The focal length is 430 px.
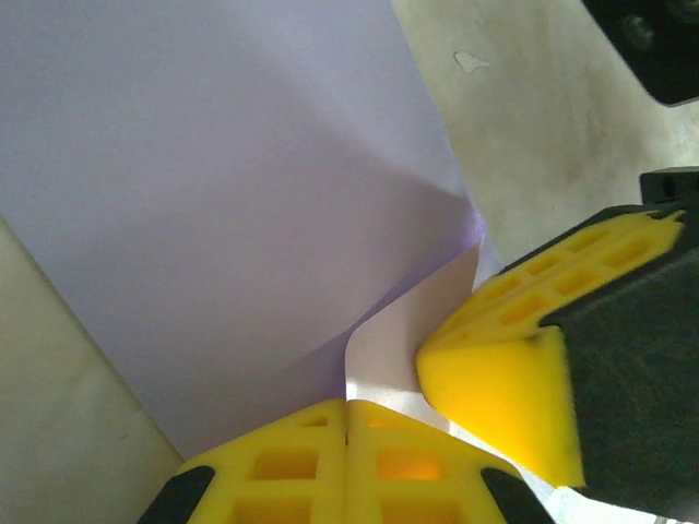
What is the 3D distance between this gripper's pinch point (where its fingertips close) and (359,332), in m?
0.020

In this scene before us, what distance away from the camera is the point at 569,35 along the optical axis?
16.5cm

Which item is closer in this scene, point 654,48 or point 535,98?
point 654,48

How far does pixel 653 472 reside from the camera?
0.255 feet

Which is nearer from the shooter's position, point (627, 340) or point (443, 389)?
point (627, 340)

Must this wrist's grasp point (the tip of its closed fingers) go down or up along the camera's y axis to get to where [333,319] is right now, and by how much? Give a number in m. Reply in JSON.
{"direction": "up", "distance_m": 0.022}

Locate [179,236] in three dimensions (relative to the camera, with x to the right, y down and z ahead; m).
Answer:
(-0.030, -0.005, 0.079)

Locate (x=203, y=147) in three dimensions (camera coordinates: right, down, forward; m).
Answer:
(-0.026, -0.022, 0.081)

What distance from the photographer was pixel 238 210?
0.280 feet

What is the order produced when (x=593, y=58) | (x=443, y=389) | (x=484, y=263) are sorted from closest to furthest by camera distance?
(x=443, y=389) → (x=484, y=263) → (x=593, y=58)

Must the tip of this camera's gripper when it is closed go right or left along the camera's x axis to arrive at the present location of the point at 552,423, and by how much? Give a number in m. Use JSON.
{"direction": "right", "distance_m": 0.039}

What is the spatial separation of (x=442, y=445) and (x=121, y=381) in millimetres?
55

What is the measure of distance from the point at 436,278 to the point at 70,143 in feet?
0.289

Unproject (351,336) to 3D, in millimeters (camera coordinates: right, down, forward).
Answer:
(2, 17, 100)

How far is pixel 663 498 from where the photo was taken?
0.257 feet

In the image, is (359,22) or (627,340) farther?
(359,22)

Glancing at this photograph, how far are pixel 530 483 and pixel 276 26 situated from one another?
0.154 meters

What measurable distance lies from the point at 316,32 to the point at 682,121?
0.240m

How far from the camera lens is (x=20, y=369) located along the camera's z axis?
6.4 cm

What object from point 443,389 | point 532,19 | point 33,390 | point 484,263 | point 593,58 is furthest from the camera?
point 593,58

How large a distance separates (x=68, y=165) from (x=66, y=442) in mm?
44

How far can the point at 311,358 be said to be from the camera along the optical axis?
94 mm

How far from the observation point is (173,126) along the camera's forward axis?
0.078 m

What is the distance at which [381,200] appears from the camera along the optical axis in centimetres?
10.7

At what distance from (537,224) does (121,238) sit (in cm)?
12.9

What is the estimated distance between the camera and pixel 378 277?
0.346 ft

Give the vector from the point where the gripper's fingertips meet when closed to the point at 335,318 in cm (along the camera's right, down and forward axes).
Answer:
(-0.2, -2.2, 0.4)
